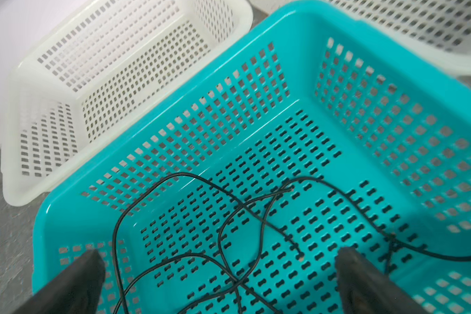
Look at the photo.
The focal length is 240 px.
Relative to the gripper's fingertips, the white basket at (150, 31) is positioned 113 mm left, 43 mm up and 410 mm forward.
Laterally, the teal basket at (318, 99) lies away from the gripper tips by 123 mm right.
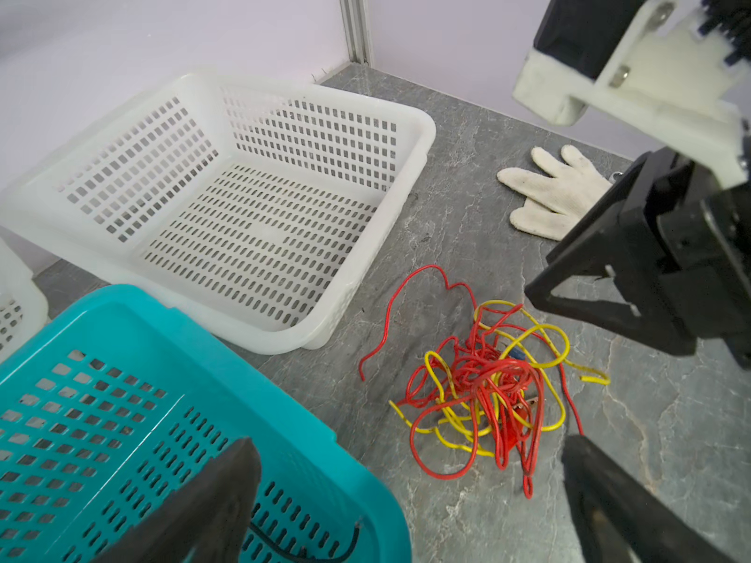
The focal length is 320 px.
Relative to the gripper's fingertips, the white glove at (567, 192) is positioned 198 mm right, 4 mm up and 311 mm forward.
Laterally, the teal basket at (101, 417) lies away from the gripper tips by 221 mm left.
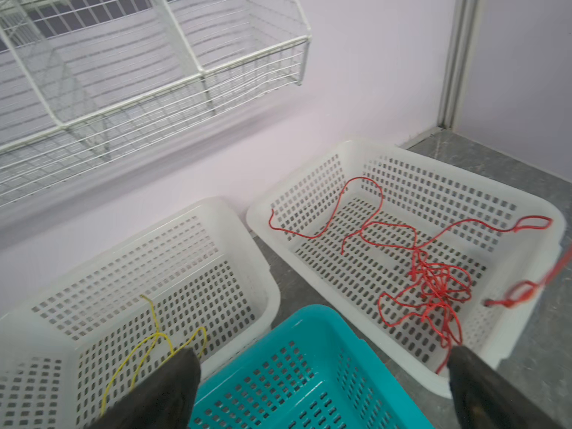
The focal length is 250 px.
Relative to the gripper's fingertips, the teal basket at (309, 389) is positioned 8 mm left, 222 mm down and 127 mm forward.
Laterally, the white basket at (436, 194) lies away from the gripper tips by 194 mm right.
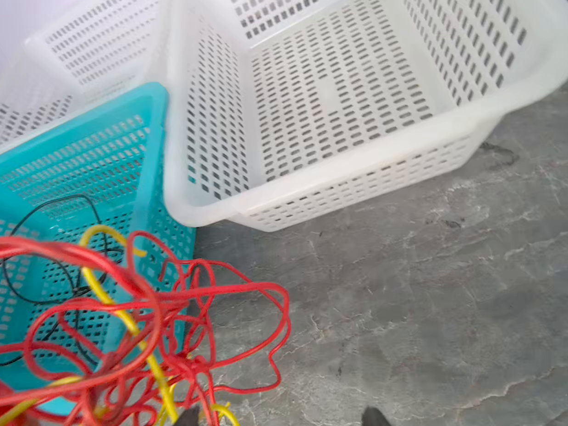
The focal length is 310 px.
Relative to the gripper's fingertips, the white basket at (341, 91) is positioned 70 mm right, 81 mm up and 308 mm forward.
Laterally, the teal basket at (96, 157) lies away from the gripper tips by 208 mm left.
